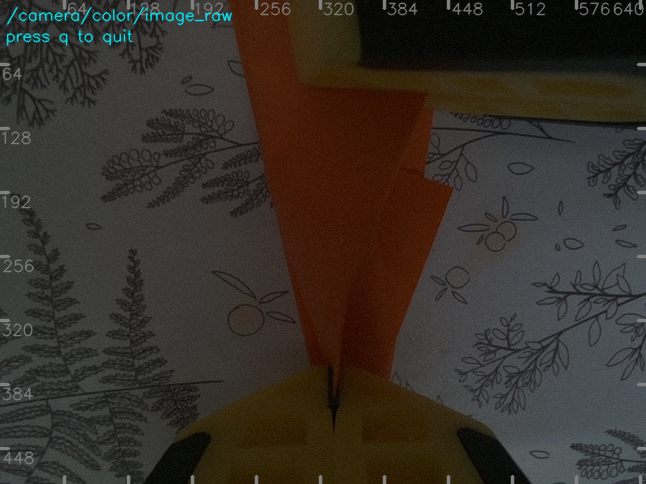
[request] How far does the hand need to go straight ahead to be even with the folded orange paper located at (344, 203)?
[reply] 1.1 centimeters
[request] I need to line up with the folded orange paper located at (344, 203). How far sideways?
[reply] 0.2 centimeters right
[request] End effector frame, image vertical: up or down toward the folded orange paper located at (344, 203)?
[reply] up
